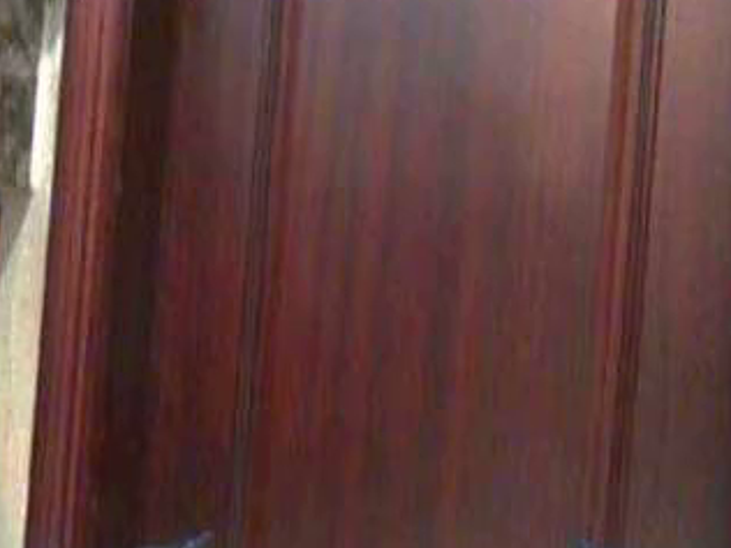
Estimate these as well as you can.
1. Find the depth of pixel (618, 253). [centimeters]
77.1 centimeters
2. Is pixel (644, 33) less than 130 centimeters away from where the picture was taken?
yes
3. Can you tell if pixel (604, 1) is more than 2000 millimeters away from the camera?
no
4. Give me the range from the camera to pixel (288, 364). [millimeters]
857 millimeters
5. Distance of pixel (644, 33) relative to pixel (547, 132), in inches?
4.8 inches
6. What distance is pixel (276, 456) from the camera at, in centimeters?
85.5 centimeters
